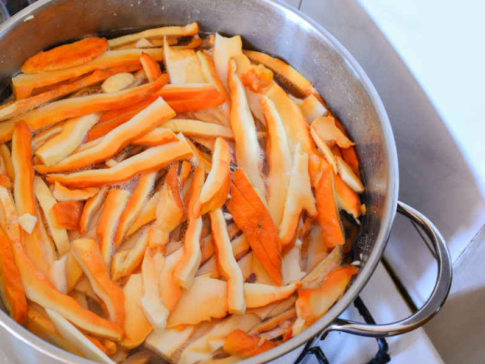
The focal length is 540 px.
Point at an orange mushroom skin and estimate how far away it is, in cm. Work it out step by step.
Pixel: (66, 55)
Opposite edges: (21, 69), (107, 43)
Size in pixels = sqrt((107 - 21)^2 + (69 - 43)^2) = 90 px
Actual size ≈ 5.9 cm
Distance = focal length * actual size / size in pixels = 540 * 5.9 / 90 = 35.4 cm
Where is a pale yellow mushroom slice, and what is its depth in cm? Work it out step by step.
Pixel: (75, 72)
Opposite edges: (13, 86), (161, 48)
Size in pixels = sqrt((161 - 13)^2 + (86 - 48)^2) = 153 px
Actual size ≈ 10.0 cm
Distance = focal length * actual size / size in pixels = 540 * 10.0 / 153 = 35.3 cm
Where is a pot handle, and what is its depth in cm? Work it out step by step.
Pixel: (430, 302)
Opposite edges: (374, 336), (443, 241)
Size in pixels = sqrt((443 - 374)^2 + (336 - 241)^2) = 117 px
Actual size ≈ 5.8 cm
Distance = focal length * actual size / size in pixels = 540 * 5.8 / 117 = 26.8 cm
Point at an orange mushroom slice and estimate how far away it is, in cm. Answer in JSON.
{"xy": [42, 285], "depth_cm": 27.6}
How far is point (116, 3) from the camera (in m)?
0.363
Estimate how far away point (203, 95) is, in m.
0.342
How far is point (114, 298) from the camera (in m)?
0.280
